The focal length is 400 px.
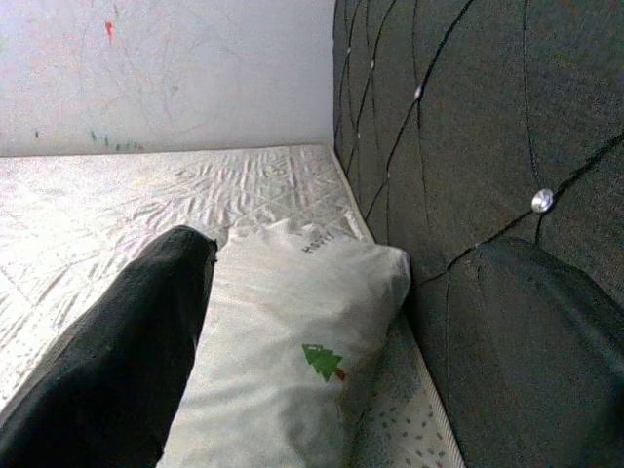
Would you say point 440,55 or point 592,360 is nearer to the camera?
point 592,360

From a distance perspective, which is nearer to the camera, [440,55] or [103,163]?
[440,55]

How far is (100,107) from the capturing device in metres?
1.27

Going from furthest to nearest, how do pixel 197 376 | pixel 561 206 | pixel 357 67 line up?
pixel 357 67
pixel 197 376
pixel 561 206

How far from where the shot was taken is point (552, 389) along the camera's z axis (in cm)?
7.1

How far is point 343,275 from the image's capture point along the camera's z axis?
52.5 cm

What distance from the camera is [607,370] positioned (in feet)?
0.20

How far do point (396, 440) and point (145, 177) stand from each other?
0.97 m

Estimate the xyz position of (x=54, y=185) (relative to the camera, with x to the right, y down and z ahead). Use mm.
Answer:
(-726, -132, 1115)

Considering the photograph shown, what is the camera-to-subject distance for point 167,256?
81 mm

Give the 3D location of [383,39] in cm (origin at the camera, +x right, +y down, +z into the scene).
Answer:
(12.0, -32.3, 66.3)

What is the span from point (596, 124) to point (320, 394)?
315 millimetres

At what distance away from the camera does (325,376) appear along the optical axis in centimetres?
40.4

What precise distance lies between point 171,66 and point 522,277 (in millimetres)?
1331

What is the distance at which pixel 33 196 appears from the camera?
106.4 centimetres

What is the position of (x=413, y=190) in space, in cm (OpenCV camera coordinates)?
(14.4, -5.9, 56.3)

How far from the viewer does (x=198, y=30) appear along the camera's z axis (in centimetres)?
116.3

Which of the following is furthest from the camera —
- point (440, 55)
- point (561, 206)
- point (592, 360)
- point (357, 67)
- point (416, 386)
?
point (357, 67)

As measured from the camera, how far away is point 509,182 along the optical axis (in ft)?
1.08

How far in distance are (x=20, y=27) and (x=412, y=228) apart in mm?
1282

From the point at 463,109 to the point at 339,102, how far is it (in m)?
0.78

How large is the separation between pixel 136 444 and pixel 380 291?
19.26 inches

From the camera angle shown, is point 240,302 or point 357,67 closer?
point 240,302
